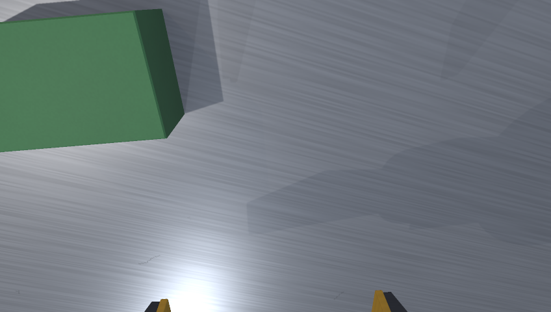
the block @ <86, 80> ↔ the point at <456, 229> distance: 16 centimetres.
depth gap the point at <102, 146> vs the block @ <86, 80>: 4 centimetres.
distance from the point at <340, 3> to the point at <102, 146>: 10 centimetres.
closer: the point at <425, 88> or the point at <456, 229>: The point at <425, 88>.
the point at <340, 3> depth estimate: 10 centimetres.
distance camera to the point at <284, 30>: 11 centimetres.
distance between the point at <284, 30> and the point at <425, 88>: 6 centimetres.
